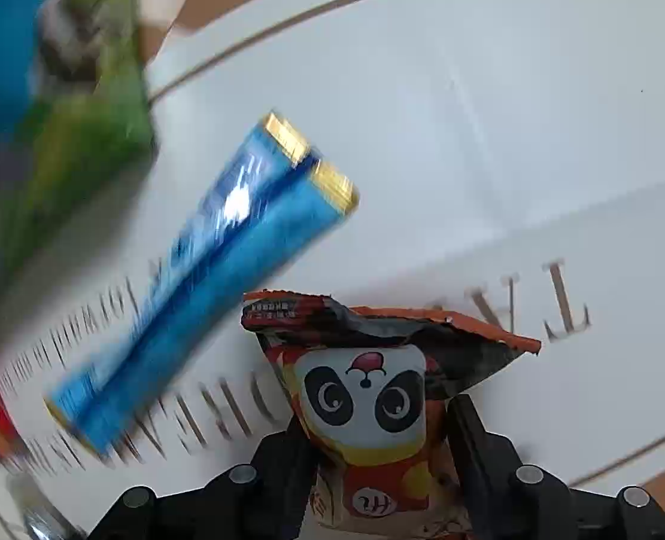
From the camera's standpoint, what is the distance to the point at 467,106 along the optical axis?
99 mm

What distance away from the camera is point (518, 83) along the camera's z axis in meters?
0.095

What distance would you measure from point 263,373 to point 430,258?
66 millimetres

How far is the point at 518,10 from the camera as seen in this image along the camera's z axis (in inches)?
3.68

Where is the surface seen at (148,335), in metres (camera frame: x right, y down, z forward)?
(-0.070, 0.022, 0.124)

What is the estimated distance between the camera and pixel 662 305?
0.089 meters

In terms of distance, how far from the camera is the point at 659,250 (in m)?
0.088

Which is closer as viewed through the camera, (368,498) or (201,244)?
(368,498)

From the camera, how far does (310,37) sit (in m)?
0.107

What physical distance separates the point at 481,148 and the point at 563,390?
8.3 centimetres

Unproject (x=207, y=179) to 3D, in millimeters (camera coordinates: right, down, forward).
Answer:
(-43, -31, 117)

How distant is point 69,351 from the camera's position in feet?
0.452

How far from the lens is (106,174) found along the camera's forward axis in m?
0.120

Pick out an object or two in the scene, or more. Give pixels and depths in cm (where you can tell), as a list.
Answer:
- carton [29,112]
- panda snack bag [369,399]: 7.8 cm

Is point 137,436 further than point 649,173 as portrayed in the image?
Yes

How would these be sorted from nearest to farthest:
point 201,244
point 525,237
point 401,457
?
point 401,457 → point 525,237 → point 201,244

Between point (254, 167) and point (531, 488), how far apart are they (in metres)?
0.117

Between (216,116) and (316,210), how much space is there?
1.97 inches
